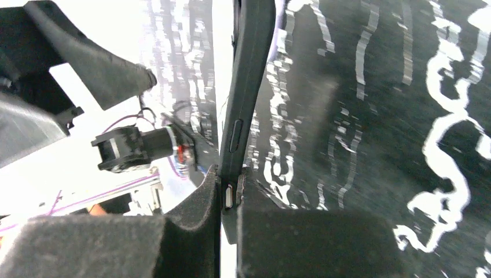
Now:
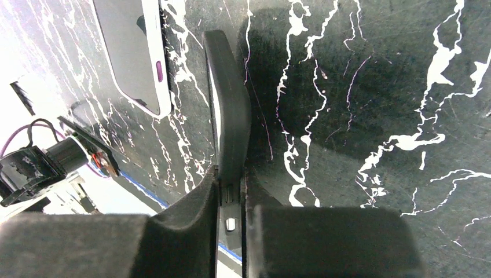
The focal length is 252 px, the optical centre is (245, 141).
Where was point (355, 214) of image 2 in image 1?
on the gripper
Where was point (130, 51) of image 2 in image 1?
out of view
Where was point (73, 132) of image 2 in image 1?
[169, 124]
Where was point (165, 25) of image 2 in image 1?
out of view
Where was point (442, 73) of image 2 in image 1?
out of view
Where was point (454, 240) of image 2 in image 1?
out of view
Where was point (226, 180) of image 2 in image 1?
on the gripper
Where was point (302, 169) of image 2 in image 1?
[464, 84]
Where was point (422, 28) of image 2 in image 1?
out of view
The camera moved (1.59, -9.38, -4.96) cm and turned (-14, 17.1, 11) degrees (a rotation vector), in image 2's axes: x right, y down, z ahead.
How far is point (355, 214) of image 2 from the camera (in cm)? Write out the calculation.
Match in image 1: it moves with the camera, so can't triangulate
Estimated depth ≈ 3.4 cm
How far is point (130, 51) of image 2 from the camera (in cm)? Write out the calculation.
Match in image 1: out of view, so can't triangulate
Estimated depth ≈ 20.8 cm
